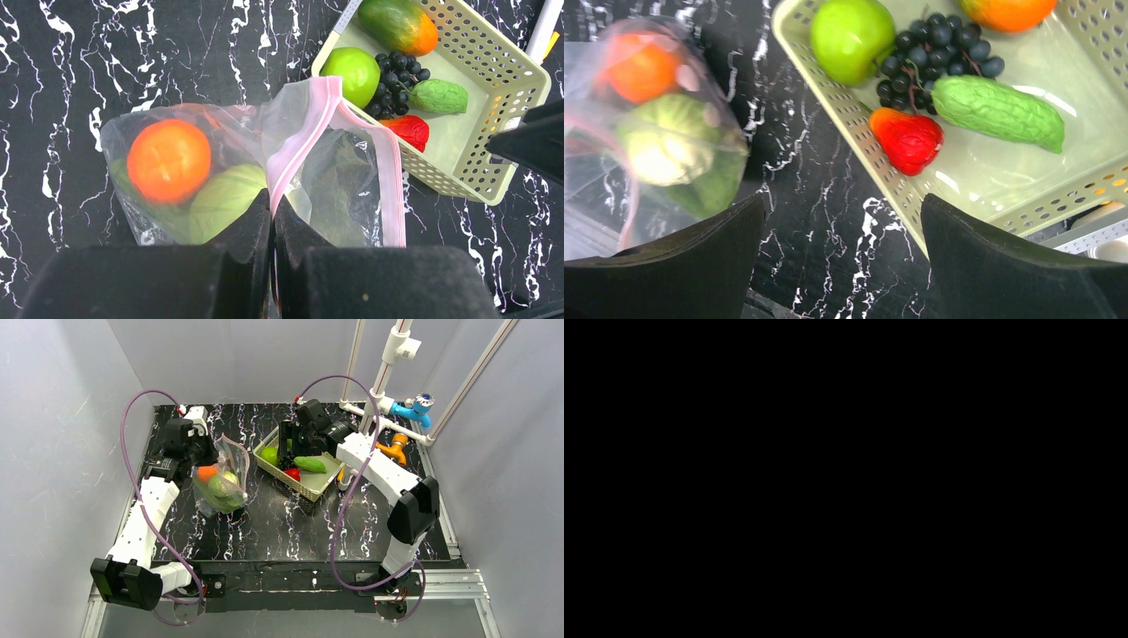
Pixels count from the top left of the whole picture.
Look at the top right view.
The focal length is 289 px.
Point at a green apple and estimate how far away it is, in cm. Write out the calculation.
Pixel: (851, 37)
Edges: (810, 42), (893, 42)
Span in pixels = 893 − 810 = 83 px
Actual span ≈ 7.4 cm
Depth = focal length × actual span / span in pixels = 289 × 7.4 / 83 = 25.8 cm
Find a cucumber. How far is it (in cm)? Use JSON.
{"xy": [996, 110], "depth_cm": 22.8}
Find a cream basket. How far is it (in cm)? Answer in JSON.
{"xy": [850, 123], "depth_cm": 26.5}
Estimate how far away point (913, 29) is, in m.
0.256
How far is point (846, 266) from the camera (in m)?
0.376
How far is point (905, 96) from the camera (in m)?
0.278
